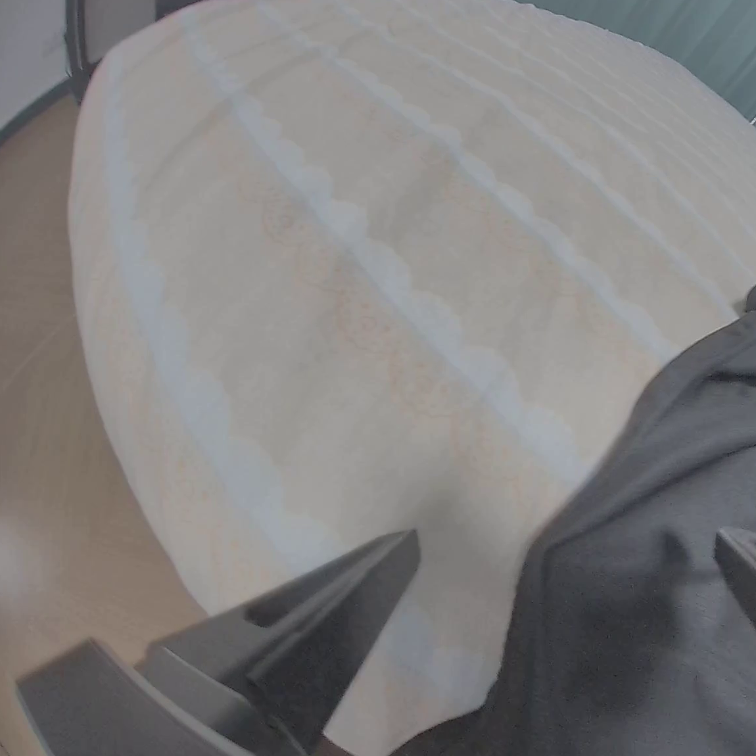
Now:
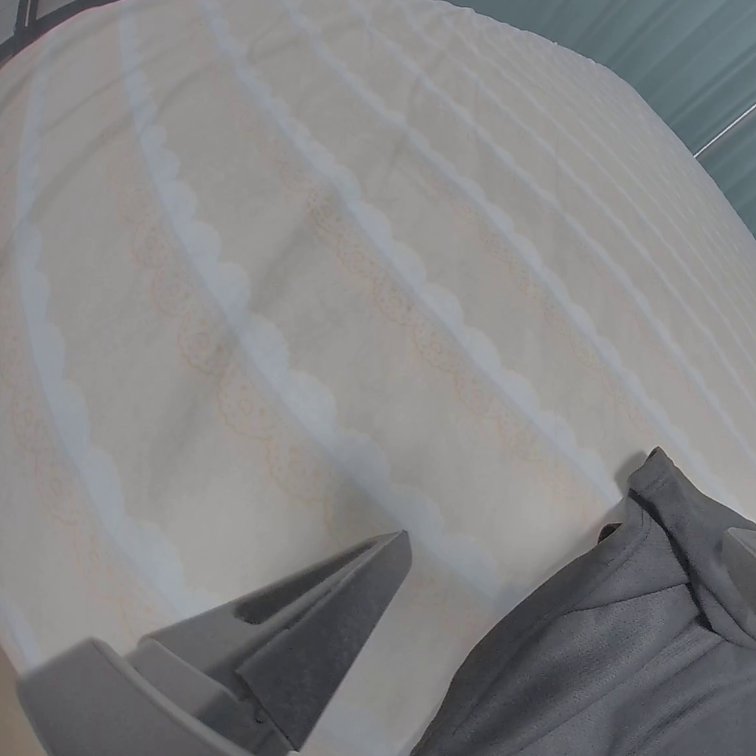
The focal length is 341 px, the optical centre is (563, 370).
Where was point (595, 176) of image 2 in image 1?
[671, 121]
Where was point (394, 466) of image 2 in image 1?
[577, 246]
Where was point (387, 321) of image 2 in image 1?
[555, 171]
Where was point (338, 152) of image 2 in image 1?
[490, 83]
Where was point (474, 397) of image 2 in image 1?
[622, 224]
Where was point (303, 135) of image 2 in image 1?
[460, 71]
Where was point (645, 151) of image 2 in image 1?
[706, 111]
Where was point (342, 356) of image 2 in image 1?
[531, 182]
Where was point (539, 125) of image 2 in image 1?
[618, 83]
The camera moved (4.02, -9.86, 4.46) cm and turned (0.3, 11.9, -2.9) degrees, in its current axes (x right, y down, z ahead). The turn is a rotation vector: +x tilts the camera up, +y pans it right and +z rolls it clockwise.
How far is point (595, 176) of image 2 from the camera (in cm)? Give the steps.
In image 1: (671, 121)
Lens distortion: too large to triangulate
Estimated depth: about 34.8 cm
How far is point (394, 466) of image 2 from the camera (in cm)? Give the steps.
In image 1: (577, 246)
Lens distortion: too large to triangulate
Estimated depth: about 12.0 cm
